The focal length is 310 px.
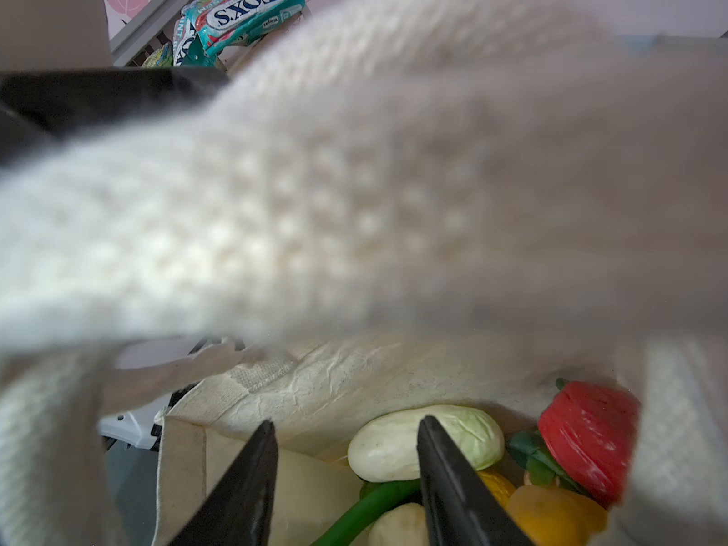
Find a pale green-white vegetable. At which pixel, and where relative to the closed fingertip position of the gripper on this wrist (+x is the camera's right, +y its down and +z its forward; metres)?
(391, 446), offset (0.029, 0.090, 0.169)

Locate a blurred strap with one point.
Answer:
(348,189)

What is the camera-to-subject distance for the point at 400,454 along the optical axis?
262 millimetres

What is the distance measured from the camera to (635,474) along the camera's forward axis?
8.5 cm

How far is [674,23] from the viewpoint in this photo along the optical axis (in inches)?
16.53

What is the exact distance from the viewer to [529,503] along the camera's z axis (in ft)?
0.635

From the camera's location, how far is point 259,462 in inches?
3.03

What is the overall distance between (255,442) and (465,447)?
8.76 inches

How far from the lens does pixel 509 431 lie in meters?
0.290

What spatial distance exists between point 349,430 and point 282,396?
3.38 inches

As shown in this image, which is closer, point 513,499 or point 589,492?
point 513,499

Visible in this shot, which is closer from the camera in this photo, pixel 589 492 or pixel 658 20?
pixel 589 492

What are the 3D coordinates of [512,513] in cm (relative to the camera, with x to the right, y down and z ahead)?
(8.8, 13.4, 19.5)

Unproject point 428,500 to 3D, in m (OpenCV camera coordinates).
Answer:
(0.018, 0.060, 0.090)

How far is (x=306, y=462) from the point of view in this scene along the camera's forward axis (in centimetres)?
28.4

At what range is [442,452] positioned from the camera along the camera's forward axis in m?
0.079

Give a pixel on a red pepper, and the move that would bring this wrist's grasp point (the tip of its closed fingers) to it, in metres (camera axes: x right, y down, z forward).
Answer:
(589, 435), offset (0.160, 0.057, 0.127)

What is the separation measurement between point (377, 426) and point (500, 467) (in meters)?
0.105

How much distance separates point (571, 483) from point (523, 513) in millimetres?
73

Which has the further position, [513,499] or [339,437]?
[339,437]
